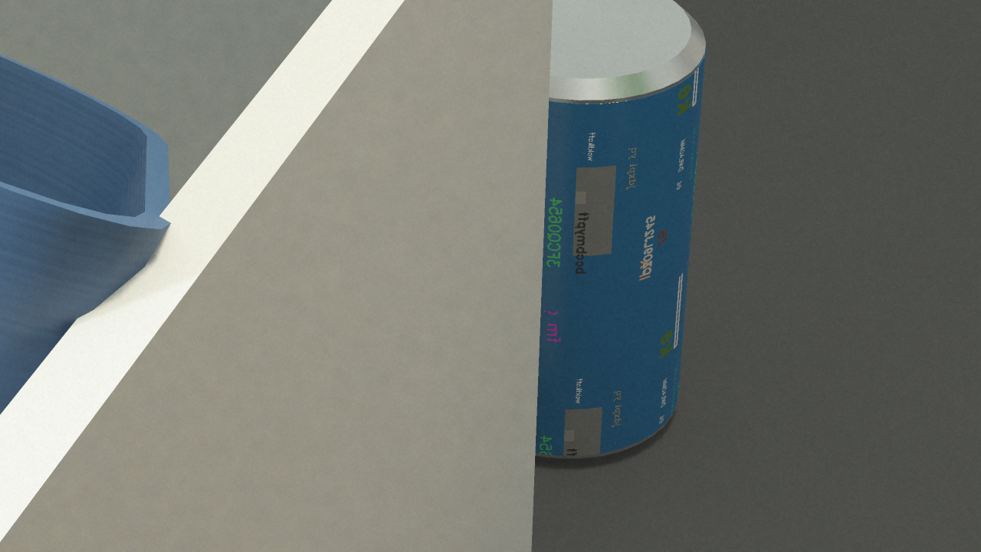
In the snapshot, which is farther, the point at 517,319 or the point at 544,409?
the point at 544,409

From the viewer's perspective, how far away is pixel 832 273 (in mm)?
761

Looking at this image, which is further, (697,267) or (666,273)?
(697,267)

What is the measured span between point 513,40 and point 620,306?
14.9 cm

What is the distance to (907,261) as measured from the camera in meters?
0.768

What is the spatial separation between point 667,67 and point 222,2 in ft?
0.409

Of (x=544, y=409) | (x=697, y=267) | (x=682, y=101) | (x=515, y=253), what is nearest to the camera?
(x=515, y=253)

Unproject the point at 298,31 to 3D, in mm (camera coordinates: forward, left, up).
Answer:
(552, 44, 55)

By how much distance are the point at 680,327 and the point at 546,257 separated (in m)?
0.058

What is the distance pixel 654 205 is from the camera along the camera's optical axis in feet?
2.087

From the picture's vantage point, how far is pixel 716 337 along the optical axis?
28.78 inches

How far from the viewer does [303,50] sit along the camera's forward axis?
0.418 m

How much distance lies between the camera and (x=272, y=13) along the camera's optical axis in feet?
1.811

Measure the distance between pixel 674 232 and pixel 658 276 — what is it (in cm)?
1.3

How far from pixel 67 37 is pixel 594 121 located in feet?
0.438

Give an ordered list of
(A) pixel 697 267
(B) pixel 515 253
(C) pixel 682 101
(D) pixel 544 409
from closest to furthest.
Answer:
(B) pixel 515 253 < (C) pixel 682 101 < (D) pixel 544 409 < (A) pixel 697 267

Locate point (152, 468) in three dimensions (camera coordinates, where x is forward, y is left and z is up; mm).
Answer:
(356, 49, -28)

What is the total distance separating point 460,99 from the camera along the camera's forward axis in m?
0.483

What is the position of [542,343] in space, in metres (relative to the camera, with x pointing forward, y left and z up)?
(0.653, -0.014, -0.018)

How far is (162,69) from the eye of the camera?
57.0 cm

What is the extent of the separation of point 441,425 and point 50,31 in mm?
141

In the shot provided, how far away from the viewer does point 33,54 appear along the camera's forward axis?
579 mm

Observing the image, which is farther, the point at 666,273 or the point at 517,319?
the point at 666,273
